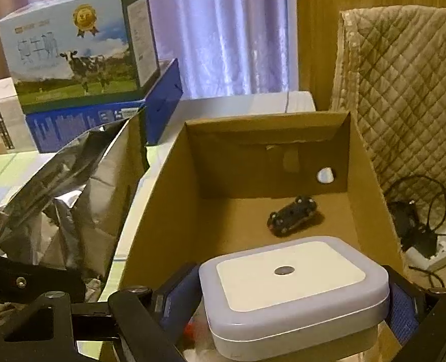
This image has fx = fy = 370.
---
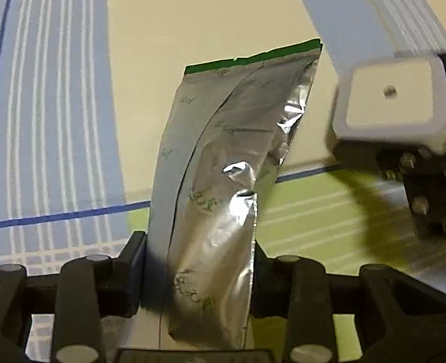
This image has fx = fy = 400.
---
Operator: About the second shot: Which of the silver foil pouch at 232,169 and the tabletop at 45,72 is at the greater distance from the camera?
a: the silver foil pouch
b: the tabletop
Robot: b
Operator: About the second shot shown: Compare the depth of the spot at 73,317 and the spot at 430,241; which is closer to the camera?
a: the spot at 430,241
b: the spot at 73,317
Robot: b
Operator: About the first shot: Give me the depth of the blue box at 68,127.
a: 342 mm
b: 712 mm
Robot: b
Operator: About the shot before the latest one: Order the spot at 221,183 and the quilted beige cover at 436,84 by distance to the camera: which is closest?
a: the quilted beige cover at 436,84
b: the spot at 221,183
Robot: b
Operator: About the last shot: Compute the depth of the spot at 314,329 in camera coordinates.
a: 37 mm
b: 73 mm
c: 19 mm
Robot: b
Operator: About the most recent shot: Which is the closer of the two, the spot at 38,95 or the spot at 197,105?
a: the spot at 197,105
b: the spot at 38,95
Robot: a
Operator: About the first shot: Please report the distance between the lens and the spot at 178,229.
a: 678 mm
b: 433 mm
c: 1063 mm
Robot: b
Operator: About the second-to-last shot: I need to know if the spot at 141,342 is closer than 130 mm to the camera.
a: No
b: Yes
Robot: b
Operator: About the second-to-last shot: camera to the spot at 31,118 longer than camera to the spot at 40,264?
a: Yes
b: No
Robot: a
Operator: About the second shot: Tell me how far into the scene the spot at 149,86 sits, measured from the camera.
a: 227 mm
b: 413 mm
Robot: a
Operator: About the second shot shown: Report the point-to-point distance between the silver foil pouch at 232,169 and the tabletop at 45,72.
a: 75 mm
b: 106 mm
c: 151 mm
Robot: c
